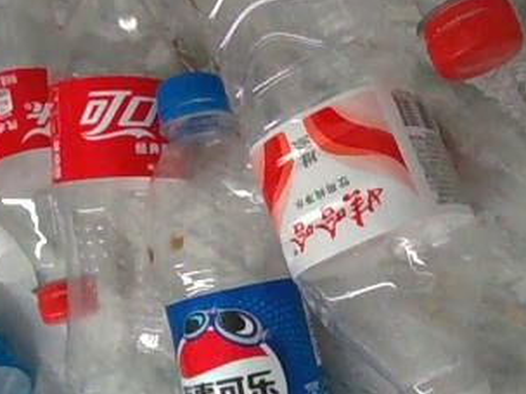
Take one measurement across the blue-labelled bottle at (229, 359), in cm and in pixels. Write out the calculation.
Actual span ≈ 5.4 cm
Edge pixels: (180, 371), (314, 339)
Span in the image = √((314 − 180)² + (371 − 339)²) = 138 px
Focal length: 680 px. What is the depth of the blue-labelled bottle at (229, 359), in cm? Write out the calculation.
Distance = focal length × actual span ÷ span in the image = 680 × 5.4 ÷ 138 = 26.6 cm
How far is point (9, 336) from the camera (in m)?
0.43
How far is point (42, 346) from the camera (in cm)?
41.4
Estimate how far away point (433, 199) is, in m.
0.21
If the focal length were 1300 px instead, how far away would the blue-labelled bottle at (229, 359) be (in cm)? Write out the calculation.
Distance = focal length × actual span ÷ span in the image = 1300 × 5.4 ÷ 138 = 50.9 cm
